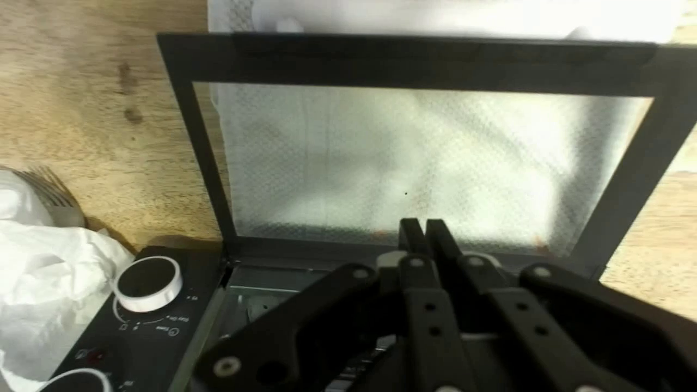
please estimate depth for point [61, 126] About 30.6 cm from the camera.
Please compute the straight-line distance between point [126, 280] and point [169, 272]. Close to 2.8 cm.
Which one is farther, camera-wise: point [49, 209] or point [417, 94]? Point [49, 209], it's more distant.
